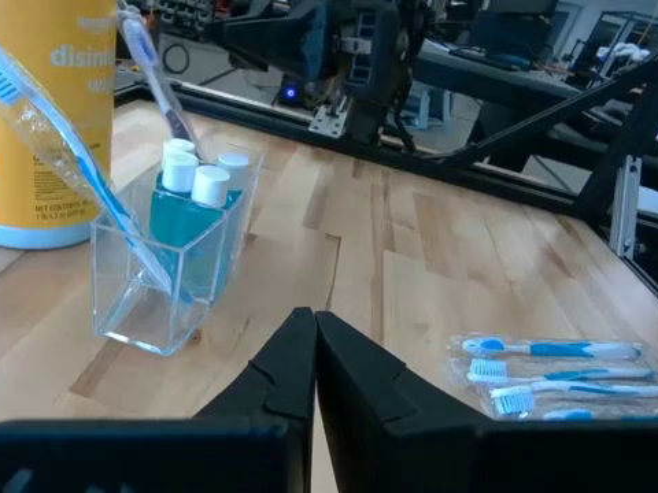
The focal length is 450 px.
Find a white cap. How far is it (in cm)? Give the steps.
Position in the image: (210, 177)
Edge pixels: (207, 204), (214, 166)
Apparent size = √((214 - 207)² + (204 - 166)²) = 39 px
Actual size ≈ 2.5 cm
Distance from the camera = focal length × actual size / apparent size = 450 × 2.5 / 39 = 28.8 cm
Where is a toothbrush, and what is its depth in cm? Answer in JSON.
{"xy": [484, 347], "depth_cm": 34.1}
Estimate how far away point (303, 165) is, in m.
0.62
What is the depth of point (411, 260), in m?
0.44
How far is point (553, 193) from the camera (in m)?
0.70
